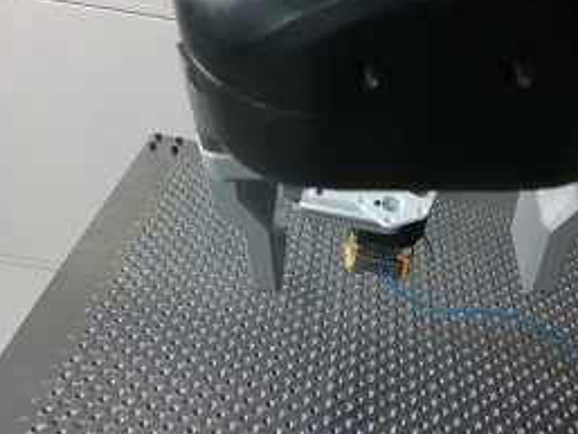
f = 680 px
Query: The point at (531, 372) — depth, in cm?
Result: ~67.9 cm
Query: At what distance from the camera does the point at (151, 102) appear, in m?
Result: ~1.542 m
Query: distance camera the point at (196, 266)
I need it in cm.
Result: ~77.3 cm
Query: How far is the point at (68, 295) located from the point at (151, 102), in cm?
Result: ~89.8 cm
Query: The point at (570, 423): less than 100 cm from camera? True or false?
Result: True
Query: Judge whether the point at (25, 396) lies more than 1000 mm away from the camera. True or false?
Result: False
